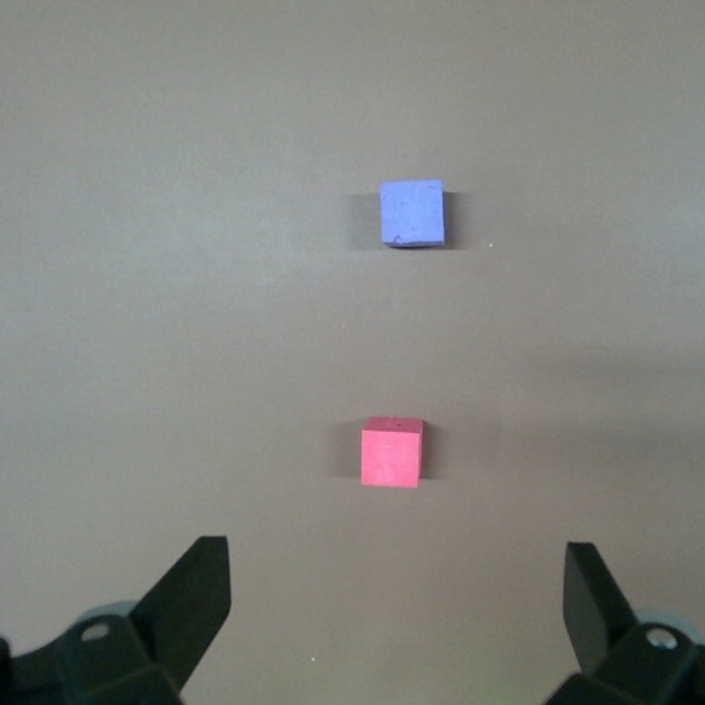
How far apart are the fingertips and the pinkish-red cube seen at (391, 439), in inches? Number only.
16.7
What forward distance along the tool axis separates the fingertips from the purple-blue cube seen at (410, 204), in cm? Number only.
41.0
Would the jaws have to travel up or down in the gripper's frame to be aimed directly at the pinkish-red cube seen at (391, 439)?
down
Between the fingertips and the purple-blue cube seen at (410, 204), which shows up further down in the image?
the fingertips
